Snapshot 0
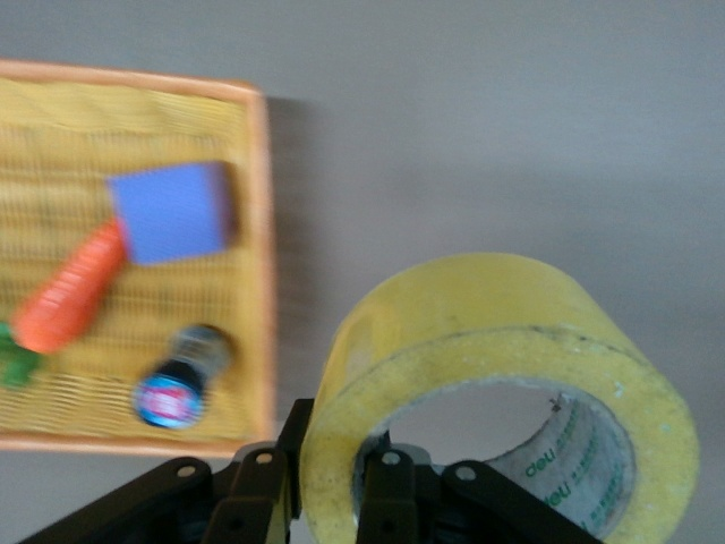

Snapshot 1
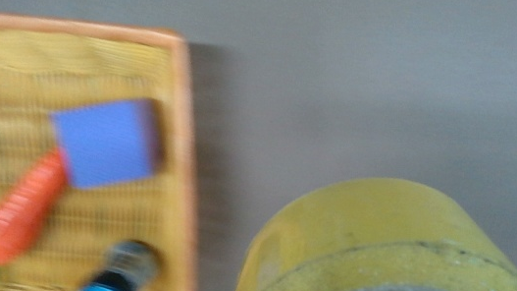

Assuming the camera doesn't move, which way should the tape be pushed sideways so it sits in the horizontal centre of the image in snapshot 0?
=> left
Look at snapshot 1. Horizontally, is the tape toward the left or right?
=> right
